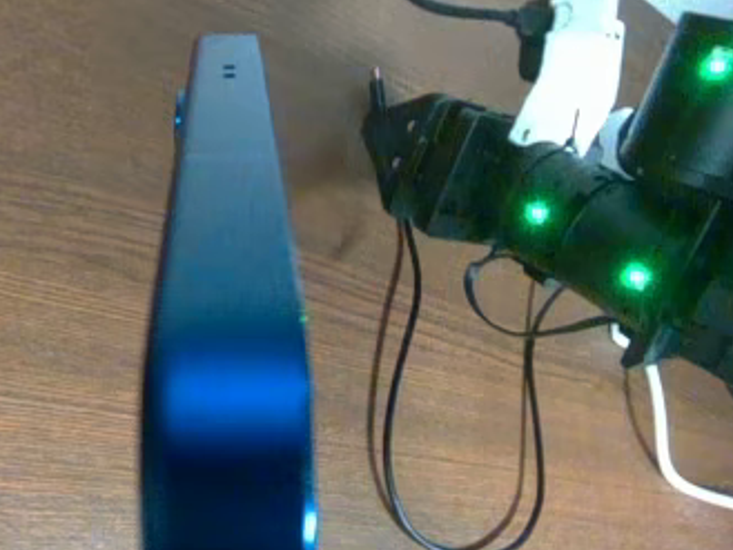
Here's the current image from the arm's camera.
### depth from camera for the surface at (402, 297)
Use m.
Somewhere near 0.464 m.

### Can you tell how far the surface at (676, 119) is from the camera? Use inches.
The camera is 12.0 in from the surface at (676, 119).

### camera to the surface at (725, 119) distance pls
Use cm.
Depth: 29.6 cm.

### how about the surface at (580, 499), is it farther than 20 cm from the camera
Yes

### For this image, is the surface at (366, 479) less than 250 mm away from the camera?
No

